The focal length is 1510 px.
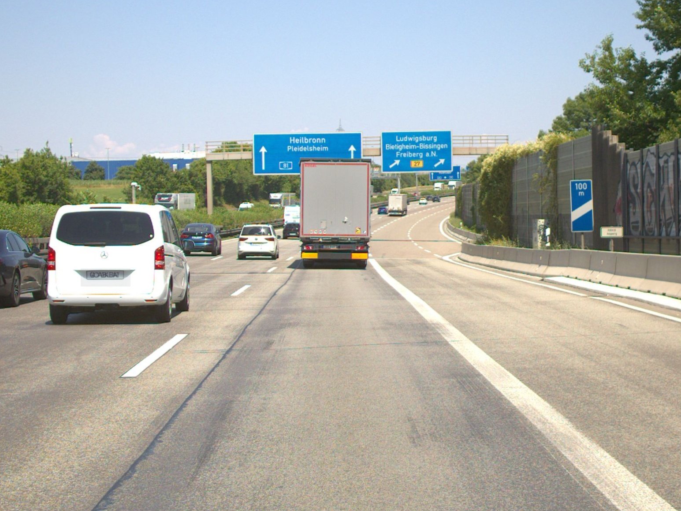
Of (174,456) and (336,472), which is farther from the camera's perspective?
(174,456)

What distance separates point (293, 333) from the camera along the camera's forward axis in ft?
70.3

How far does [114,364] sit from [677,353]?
264 inches

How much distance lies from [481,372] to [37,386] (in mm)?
4645

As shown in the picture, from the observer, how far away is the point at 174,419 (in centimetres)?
1192

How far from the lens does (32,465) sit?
32.0 ft

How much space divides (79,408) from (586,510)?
574cm

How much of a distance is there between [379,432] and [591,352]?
24.5ft

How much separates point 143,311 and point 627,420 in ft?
36.5

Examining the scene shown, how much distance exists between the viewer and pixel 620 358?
17481 mm

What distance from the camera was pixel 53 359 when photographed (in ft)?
58.0

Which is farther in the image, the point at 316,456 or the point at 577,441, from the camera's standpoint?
the point at 577,441

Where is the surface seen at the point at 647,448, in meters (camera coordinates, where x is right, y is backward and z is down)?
(2.14, -10.49, 1.33)

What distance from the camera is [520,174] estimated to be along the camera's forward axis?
7017cm

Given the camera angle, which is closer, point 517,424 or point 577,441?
point 577,441

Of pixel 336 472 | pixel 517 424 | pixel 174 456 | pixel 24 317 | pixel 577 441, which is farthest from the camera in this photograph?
pixel 24 317

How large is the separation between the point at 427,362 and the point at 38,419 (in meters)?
5.99

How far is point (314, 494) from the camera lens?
28.5 feet

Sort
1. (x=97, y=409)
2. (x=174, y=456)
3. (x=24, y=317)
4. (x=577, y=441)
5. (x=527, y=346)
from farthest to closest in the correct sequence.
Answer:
(x=24, y=317) → (x=527, y=346) → (x=97, y=409) → (x=577, y=441) → (x=174, y=456)

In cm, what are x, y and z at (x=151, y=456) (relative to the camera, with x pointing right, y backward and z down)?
(-125, -998, 132)

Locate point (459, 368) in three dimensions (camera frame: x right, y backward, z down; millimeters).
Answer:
(1289, -16334, 1211)

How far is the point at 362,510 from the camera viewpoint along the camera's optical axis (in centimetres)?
825

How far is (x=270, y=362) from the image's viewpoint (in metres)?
16.9
